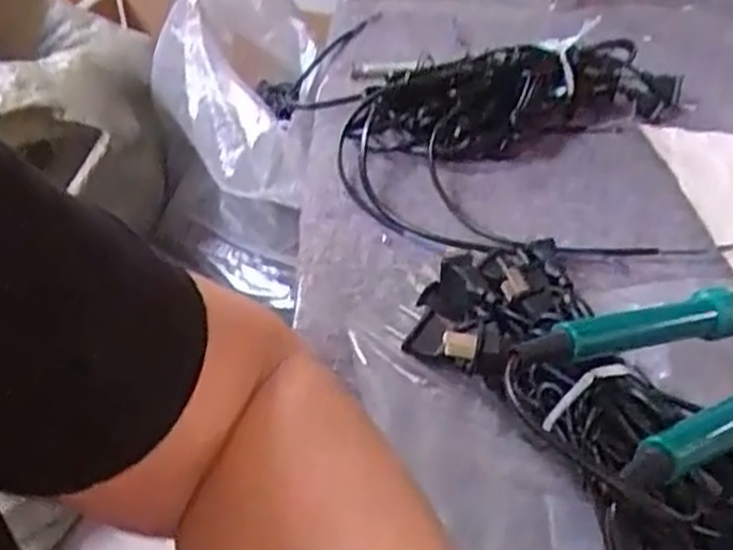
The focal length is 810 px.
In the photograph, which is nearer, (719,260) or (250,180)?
(719,260)

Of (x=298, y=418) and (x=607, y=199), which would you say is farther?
(x=607, y=199)

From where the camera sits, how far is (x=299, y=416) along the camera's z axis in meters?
0.277

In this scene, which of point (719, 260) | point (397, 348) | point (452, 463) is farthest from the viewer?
point (719, 260)

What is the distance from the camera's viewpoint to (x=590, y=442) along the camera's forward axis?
34.3cm

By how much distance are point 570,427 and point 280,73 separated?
60.1 centimetres

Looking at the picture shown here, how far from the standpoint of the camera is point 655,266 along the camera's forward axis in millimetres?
471

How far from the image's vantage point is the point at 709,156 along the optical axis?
58.3cm

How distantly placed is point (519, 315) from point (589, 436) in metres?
0.072

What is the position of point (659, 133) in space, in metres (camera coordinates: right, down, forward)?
(0.212, -0.103, 0.580)

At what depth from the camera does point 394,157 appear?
566 mm

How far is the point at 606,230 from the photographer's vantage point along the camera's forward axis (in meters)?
0.510

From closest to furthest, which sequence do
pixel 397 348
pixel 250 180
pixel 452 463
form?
1. pixel 452 463
2. pixel 397 348
3. pixel 250 180

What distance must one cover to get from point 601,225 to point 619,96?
0.158 meters

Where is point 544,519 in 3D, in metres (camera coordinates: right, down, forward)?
(0.075, 0.103, 0.339)

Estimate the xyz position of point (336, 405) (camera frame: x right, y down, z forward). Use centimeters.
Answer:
(-1.1, 4.6, 28.8)

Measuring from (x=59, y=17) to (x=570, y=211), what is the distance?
68.8cm

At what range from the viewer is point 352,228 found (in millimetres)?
508

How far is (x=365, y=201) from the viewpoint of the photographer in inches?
20.62

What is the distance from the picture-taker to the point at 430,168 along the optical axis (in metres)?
0.555

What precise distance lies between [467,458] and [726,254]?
218mm

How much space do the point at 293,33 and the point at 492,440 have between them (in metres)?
0.555

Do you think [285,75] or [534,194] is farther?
[285,75]
